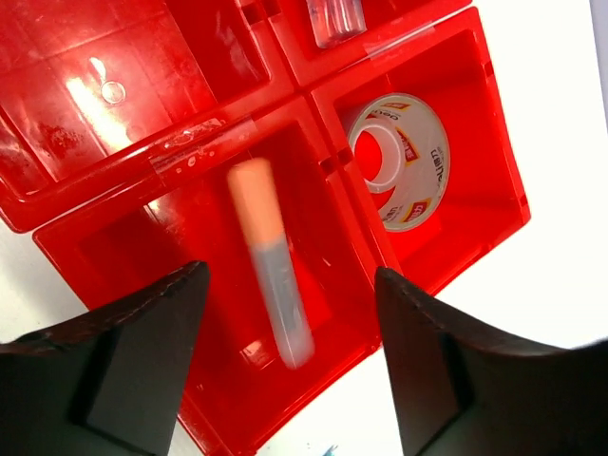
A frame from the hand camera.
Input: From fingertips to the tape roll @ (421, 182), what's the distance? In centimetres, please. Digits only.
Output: 15.3
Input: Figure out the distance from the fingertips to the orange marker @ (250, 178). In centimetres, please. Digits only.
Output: 6.6
